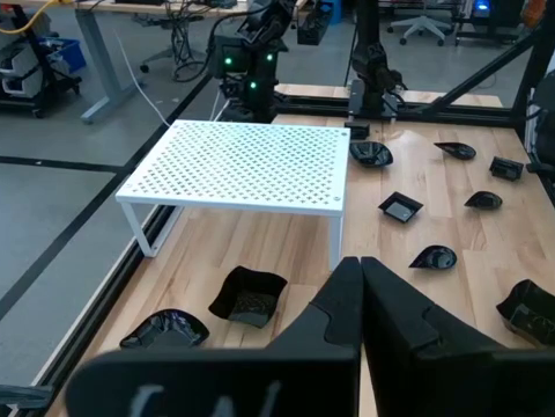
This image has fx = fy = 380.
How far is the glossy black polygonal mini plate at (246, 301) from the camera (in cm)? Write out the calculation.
Real span ≈ 8.5 cm
Edge pixels: (222, 285), (275, 307)
Apparent span = √((275 − 222)² + (307 − 285)²) = 57 px
Depth = focal length × real span / apparent span = 380 × 8.5 / 57 = 56.7 cm
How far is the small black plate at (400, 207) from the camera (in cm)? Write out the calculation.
Real span ≈ 5.6 cm
Edge pixels: (386, 200), (413, 214)
Apparent span = √((413 − 386)² + (214 − 200)²) = 30 px
Depth = focal length × real span / apparent span = 380 × 5.6 / 30 = 70.9 cm
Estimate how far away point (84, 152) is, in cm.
232.8
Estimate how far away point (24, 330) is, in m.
1.42
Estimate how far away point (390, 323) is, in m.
0.07
